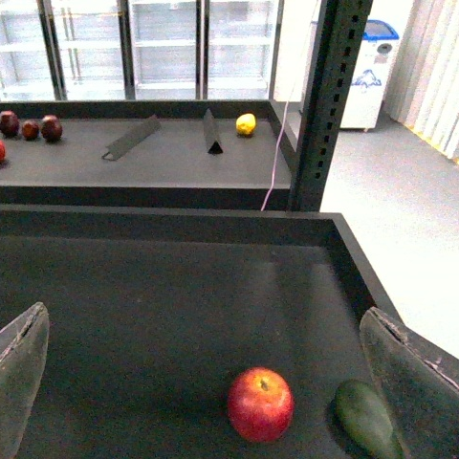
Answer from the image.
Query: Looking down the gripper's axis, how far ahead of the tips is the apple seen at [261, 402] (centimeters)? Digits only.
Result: 21.2
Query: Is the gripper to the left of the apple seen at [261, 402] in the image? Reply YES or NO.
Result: YES
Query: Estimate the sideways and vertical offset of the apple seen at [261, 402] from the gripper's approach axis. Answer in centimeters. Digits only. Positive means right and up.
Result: [9.6, -32.6]
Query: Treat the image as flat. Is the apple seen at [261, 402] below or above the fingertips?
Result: below
